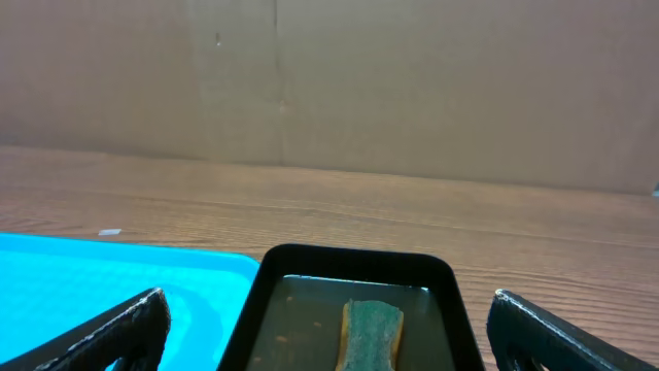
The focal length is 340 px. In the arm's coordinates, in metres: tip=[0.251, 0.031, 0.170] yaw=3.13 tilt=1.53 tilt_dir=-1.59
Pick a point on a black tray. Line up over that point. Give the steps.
Black tray: pixel (310, 276)
Spot straight below the gripper: below the picture
Offset right in the picture ≈ -0.013 m
Offset up in the picture ≈ 0.211 m
Picture right, in the arm's axes = (cos(yaw), sin(yaw)) = (cos(3.13), sin(3.13)) = (-1.000, 0.012)
Picture up, in the arm's axes = (-sin(yaw), cos(yaw)) = (-0.012, -1.000)
Move = offset right × picture right + offset up × picture up = -0.013 × (-1.000, 0.012) + 0.211 × (-0.012, -1.000) = (0.010, -0.211) m
New position = tip + move = (0.251, 0.031) + (0.010, -0.211) = (0.261, -0.180) m
Distance to move = √(0.010² + (-0.211)²) = 0.211 m
Lined up before the move (within 0.02 m)? 0.211 ≥ 0.02, so no
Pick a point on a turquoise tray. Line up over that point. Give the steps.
Turquoise tray: pixel (67, 277)
Spot straight below the gripper: below the picture
Offset right in the picture ≈ -0.275 m
Offset up in the picture ≈ 0.204 m
Picture right, in the arm's axes = (cos(yaw), sin(yaw)) = (cos(3.13), sin(3.13)) = (-1.000, 0.012)
Picture up, in the arm's axes = (-sin(yaw), cos(yaw)) = (-0.012, -1.000)
Move = offset right × picture right + offset up × picture up = -0.275 × (-1.000, 0.012) + 0.204 × (-0.012, -1.000) = (0.273, -0.207) m
New position = tip + move = (0.251, 0.031) + (0.273, -0.207) = (0.524, -0.176) m
Distance to move = √(0.273² + (-0.207)²) = 0.343 m
Lined up before the move (within 0.02 m)? 0.343 ≥ 0.02, so no
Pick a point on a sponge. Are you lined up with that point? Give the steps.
Sponge: pixel (372, 324)
Spot straight below the gripper: below the picture
Offset right in the picture ≈ 0.040 m
Offset up in the picture ≈ 0.121 m
Picture right, in the arm's axes = (cos(yaw), sin(yaw)) = (cos(3.13), sin(3.13)) = (-1.000, 0.012)
Picture up, in the arm's axes = (-sin(yaw), cos(yaw)) = (-0.012, -1.000)
Move = offset right × picture right + offset up × picture up = 0.040 × (-1.000, 0.012) + 0.121 × (-0.012, -1.000) = (-0.041, -0.121) m
New position = tip + move = (0.251, 0.031) + (-0.041, -0.121) = (0.210, -0.090) m
Distance to move = √((-0.041)² + (-0.121)²) = 0.128 m
Lined up (within 0.02 m)? 0.128 ≥ 0.02, so no
